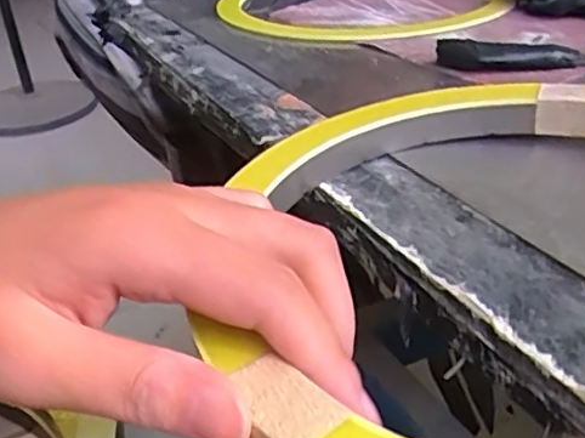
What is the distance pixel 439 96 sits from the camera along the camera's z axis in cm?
30.7

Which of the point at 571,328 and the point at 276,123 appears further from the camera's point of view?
the point at 276,123

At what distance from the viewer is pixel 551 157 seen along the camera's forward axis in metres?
0.301

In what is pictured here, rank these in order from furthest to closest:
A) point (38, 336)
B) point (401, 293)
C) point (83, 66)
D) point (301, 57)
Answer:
1. point (83, 66)
2. point (301, 57)
3. point (401, 293)
4. point (38, 336)

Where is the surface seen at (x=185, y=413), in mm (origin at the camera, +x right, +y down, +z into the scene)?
(-26, 46, 166)

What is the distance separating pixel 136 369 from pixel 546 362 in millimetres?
111

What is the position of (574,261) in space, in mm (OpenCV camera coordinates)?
(94, 14, 232)

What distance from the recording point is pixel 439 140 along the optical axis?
310 mm

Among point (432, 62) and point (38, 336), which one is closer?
point (38, 336)

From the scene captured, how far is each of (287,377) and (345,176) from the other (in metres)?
0.132

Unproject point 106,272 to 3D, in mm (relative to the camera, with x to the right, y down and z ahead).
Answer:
(-46, 13, 173)

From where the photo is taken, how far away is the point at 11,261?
177 millimetres

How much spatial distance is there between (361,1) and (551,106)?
0.251m

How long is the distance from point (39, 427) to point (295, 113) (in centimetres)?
80.8

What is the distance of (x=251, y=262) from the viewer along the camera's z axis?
0.180 m

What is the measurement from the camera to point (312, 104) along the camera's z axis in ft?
1.184

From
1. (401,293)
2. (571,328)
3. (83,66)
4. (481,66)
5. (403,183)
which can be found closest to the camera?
(571,328)

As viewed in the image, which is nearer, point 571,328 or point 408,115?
point 571,328

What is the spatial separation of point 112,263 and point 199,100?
22.8 cm

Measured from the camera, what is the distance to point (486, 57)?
0.374 m

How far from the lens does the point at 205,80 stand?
400 millimetres

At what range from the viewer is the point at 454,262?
0.236 metres

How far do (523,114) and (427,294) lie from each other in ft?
0.387
